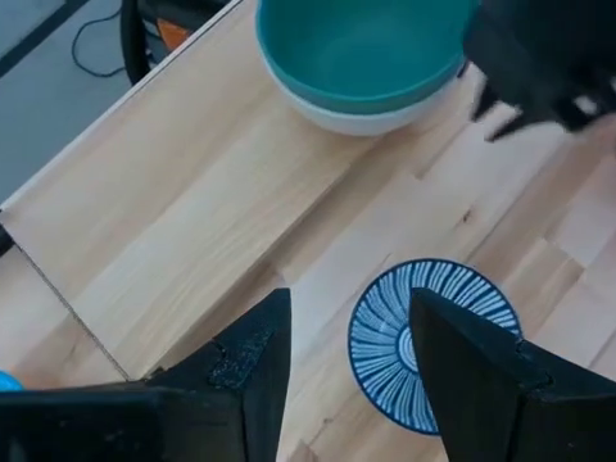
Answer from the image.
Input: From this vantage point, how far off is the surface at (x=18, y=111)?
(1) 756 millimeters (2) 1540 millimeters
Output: (2)
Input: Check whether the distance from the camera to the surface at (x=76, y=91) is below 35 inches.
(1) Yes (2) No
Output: (2)
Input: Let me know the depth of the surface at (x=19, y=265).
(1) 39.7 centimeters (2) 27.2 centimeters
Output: (1)
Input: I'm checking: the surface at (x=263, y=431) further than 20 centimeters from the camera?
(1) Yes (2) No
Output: (2)
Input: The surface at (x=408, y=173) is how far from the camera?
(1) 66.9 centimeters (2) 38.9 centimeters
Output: (2)
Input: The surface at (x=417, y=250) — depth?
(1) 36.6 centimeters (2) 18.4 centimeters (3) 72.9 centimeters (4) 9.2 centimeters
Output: (1)
